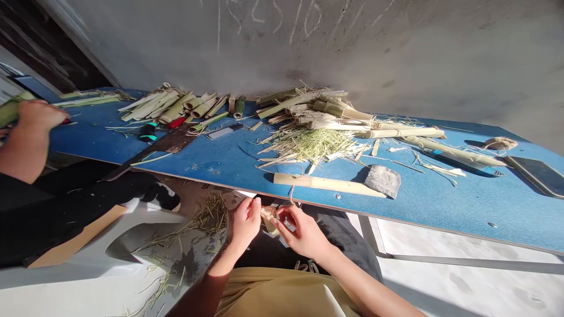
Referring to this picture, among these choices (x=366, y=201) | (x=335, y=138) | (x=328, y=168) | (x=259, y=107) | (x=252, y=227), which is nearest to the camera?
(x=252, y=227)

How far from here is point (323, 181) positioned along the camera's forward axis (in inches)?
12.76

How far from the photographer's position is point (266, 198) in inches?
20.83

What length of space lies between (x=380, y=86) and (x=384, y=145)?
33.8 centimetres

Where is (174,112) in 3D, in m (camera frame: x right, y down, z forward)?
(-0.388, -0.224, 0.473)

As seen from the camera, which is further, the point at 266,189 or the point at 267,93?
the point at 267,93

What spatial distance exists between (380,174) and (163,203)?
3.824 feet

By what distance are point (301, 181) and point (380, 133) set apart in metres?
0.360

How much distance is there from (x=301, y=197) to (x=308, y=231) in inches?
3.23

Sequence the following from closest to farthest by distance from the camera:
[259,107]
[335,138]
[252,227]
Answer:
[252,227] < [335,138] < [259,107]

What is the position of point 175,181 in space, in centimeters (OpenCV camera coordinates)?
(-96.8, 28.1, 118.7)

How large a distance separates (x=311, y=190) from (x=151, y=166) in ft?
1.318

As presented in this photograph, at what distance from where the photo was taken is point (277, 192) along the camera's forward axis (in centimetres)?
30.4

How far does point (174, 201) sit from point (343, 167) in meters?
1.148

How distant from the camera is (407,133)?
48.9cm

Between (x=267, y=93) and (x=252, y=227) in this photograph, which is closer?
(x=252, y=227)

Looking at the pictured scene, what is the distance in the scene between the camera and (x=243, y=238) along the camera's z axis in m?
0.269

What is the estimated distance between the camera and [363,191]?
12.63 inches

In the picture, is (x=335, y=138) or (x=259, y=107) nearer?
(x=335, y=138)

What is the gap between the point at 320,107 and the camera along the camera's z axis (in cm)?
51.7

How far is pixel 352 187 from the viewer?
32.2 centimetres

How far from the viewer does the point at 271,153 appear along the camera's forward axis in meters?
0.400

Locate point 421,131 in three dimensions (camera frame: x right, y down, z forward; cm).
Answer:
(44.3, -11.5, 48.9)
